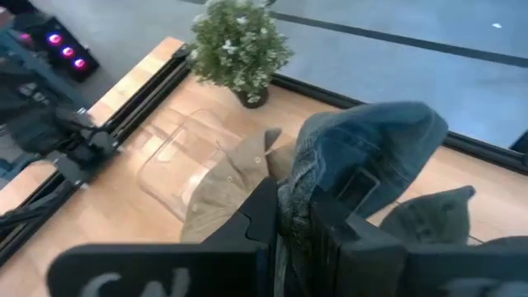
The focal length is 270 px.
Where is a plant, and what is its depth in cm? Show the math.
Position in the image: (241, 52)
Endpoints: (193, 26), (284, 64)
Apparent size = √((284 - 193)² + (64 - 26)²) = 99 px
Real size ≈ 16.7 cm
Depth = focal length · real size / apparent size = 270 · 16.7 / 99 = 45.5 cm
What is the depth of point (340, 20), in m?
2.00
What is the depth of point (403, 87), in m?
1.55
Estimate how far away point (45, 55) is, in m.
2.14
